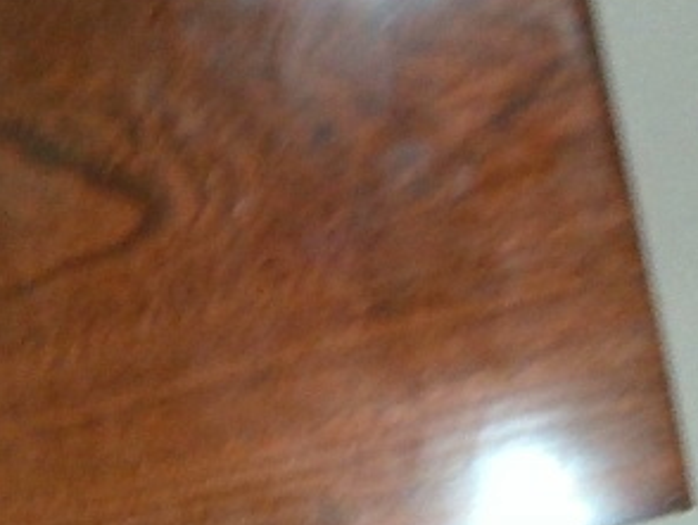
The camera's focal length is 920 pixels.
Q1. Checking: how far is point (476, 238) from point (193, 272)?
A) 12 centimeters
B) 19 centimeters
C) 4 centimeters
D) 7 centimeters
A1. D)

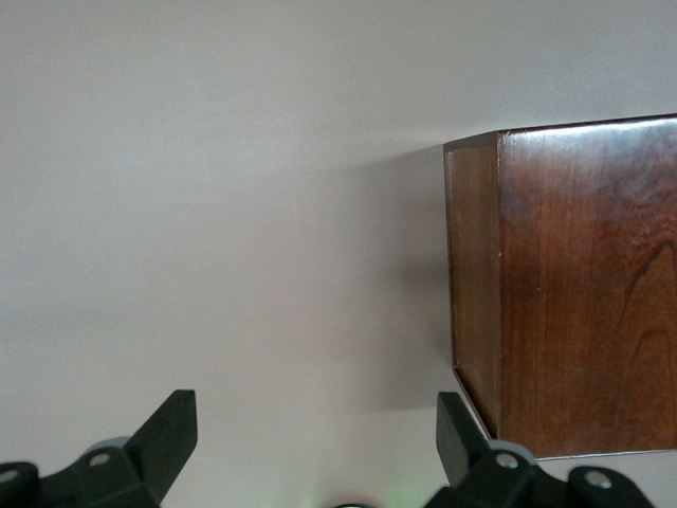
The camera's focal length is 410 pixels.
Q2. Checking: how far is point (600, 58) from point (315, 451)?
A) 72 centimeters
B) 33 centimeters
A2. A)

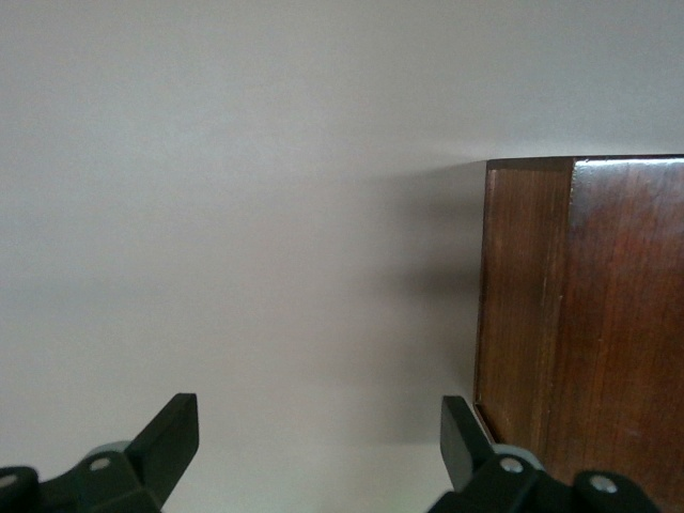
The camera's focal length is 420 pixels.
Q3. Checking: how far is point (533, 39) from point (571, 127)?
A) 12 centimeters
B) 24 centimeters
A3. A)

